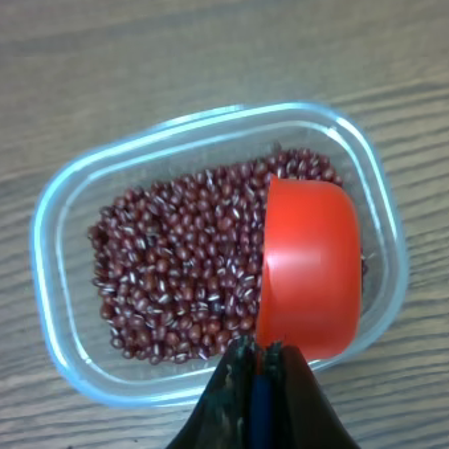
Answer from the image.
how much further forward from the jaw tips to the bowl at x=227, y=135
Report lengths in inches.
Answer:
4.8in
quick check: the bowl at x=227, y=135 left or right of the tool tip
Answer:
left
